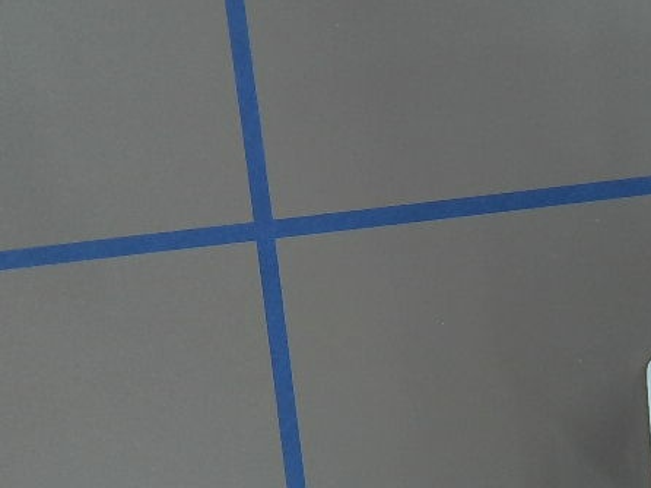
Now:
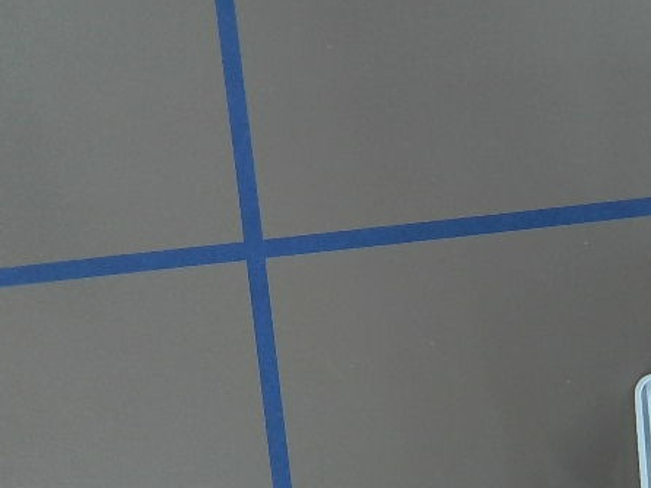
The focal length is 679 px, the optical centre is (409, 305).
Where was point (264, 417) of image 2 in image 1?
[275, 398]
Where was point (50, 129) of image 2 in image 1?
[58, 109]
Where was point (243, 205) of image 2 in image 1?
[252, 185]
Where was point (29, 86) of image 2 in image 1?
[37, 67]
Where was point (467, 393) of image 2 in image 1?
[479, 373]
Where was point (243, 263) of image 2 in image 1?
[252, 244]
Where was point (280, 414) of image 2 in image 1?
[291, 395]
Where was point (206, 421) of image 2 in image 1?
[217, 402]
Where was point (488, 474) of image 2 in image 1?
[500, 453]
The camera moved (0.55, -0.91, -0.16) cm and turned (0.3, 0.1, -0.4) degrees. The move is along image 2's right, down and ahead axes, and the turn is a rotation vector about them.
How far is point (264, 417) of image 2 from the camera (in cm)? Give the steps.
Same point in image 1: (275, 398)
Lens distortion: small
Corrected for the turn = (275, 398) rotated by (-0.3, -0.1, 0.4) degrees = (273, 401)
Disparity in y = 401 − 417 = -16 px
Pixels from centre = 401 − 305 = 96 px
Depth = (focal length × move down − pixels from centre × move ahead) / disparity = (679 × (-0.91) − 96 × (-0.16)) / (-16) = (-617.89 − (-15.36)) / (-16) = -602.53 / (-16) = 37.7 cm
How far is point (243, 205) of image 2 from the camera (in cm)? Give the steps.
Same point in image 1: (252, 185)
Lens distortion: small
Corrected for the turn = (252, 185) rotated by (-0.3, -0.1, 0.4) degrees = (252, 188)
Disparity in y = 188 − 205 = -17 px
Pixels from centre = 188 − 305 = -117 px
Depth = (focal length × move down − pixels from centre × move ahead) / disparity = (679 × (-0.91) − (-117) × (-0.16)) / (-17) = (-617.89 − 18.72) / (-17) = -636.61 / (-17) = 37.4 cm
